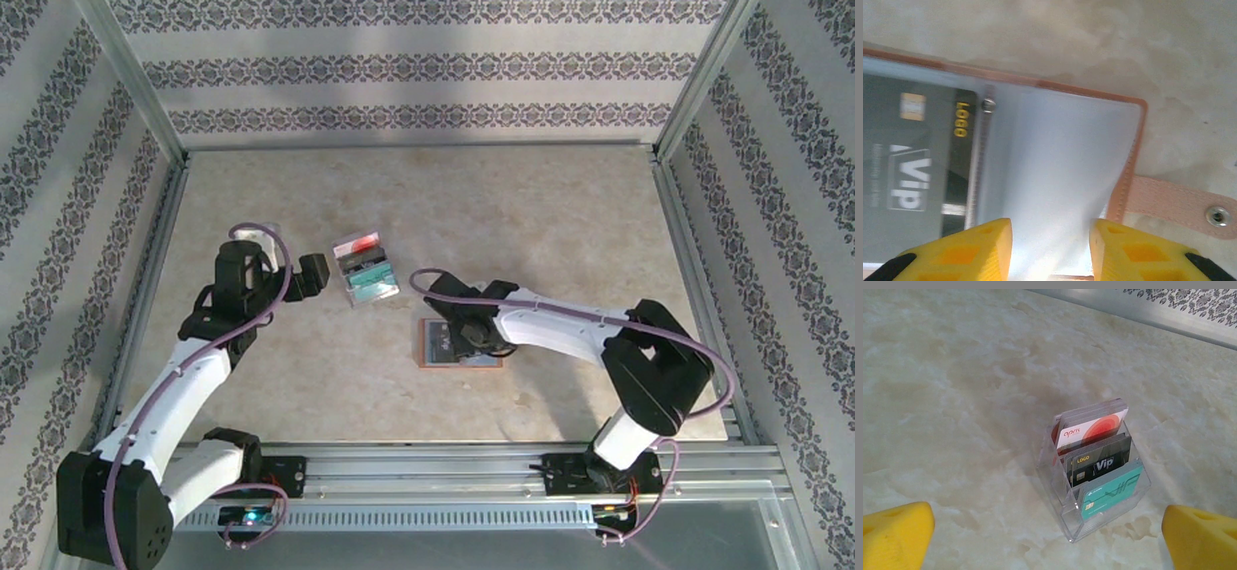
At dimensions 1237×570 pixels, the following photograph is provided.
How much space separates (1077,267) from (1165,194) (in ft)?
0.213

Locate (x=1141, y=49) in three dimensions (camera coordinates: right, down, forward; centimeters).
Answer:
(4.7, -4.8, 11.7)

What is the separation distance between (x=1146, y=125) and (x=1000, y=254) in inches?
3.77

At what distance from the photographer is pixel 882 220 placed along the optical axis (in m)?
0.104

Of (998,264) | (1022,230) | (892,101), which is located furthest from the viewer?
(1022,230)

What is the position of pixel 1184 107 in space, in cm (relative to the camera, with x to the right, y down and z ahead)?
(7.4, -1.9, 12.5)

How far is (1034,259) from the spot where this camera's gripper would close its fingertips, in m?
0.043

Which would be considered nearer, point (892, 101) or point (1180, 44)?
point (892, 101)

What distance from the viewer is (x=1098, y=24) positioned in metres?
0.112

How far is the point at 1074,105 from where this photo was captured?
0.377 ft

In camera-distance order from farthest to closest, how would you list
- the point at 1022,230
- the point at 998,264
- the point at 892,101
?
1. the point at 1022,230
2. the point at 892,101
3. the point at 998,264

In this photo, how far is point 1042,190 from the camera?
0.385ft

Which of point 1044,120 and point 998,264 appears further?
point 1044,120

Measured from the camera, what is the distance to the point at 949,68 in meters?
0.107

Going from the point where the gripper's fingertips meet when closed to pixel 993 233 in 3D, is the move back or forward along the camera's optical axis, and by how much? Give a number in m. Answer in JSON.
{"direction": "back", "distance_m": 0.018}

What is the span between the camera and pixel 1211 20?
0.390 ft

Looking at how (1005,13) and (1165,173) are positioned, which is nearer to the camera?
(1005,13)

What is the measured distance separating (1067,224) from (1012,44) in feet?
0.317

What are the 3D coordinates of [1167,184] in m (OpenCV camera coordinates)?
(0.065, 0.023, 0.127)

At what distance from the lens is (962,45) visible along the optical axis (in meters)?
0.106

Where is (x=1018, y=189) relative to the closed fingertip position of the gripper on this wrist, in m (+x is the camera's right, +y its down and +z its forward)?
(-0.016, -0.012, 0.019)

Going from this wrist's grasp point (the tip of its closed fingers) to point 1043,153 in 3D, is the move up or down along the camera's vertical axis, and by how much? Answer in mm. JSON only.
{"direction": "up", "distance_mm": 30}

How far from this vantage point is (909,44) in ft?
0.339

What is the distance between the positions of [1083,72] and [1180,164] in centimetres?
7.6

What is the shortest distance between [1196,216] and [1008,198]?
0.102m

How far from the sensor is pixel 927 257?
6.2cm

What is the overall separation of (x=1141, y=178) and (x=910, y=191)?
0.117m
